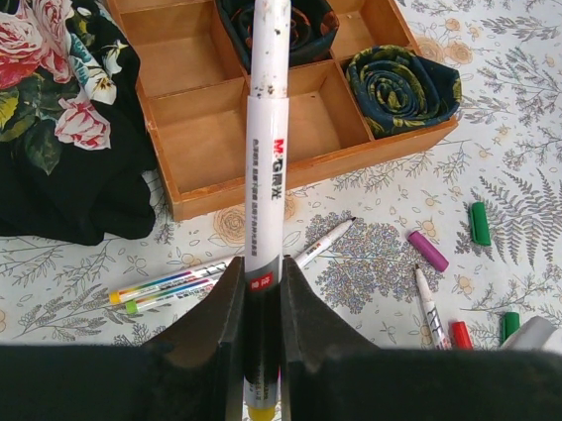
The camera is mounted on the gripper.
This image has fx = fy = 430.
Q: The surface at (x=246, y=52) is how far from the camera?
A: 34.8cm
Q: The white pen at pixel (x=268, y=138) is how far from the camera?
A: 10.0cm
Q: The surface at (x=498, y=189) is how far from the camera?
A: 43.2cm
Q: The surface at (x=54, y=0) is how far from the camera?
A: 30.5cm
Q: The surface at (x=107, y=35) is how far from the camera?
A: 30.6cm
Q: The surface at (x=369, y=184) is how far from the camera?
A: 40.2cm
